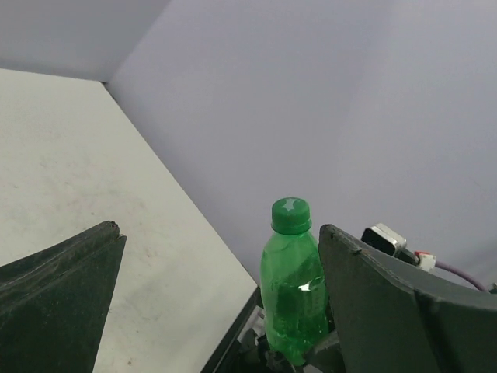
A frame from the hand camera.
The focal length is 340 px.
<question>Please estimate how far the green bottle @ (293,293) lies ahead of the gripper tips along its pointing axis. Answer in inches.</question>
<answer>1.3</answer>
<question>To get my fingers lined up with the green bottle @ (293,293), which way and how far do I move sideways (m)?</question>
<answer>right 0.060</answer>
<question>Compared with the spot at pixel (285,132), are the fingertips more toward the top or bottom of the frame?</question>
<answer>bottom</answer>
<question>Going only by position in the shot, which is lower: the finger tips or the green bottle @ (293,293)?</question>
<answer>the green bottle @ (293,293)</answer>
